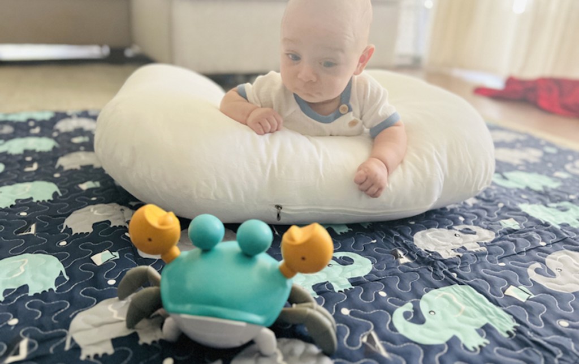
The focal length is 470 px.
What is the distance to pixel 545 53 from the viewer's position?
2.49 meters

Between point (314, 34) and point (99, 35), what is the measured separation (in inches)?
88.5

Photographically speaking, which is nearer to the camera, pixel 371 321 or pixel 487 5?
pixel 371 321

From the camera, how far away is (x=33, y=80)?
2.23 meters

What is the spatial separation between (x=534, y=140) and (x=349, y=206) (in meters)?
1.10

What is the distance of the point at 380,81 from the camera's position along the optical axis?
1297mm

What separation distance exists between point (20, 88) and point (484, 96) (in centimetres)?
226

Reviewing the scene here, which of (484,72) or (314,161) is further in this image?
(484,72)

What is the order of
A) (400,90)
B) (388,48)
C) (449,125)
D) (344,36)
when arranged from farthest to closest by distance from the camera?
(388,48)
(400,90)
(449,125)
(344,36)

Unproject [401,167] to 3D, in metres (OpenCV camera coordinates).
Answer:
(0.22, -0.03, 0.94)

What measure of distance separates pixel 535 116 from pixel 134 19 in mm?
2148

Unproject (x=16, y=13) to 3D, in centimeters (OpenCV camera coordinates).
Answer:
(-141, -87, 244)

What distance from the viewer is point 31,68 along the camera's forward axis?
2508mm

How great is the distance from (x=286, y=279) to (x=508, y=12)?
270cm

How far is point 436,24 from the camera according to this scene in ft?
10.2

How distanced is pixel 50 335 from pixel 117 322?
82mm

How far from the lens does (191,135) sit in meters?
0.86

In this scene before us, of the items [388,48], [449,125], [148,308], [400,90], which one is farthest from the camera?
[388,48]

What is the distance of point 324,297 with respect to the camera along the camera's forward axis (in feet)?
2.36

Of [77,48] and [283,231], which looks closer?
[283,231]

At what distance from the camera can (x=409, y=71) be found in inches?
124

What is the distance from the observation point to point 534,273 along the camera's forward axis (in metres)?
0.82

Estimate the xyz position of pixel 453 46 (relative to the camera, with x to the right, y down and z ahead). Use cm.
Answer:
(109, -90, 312)
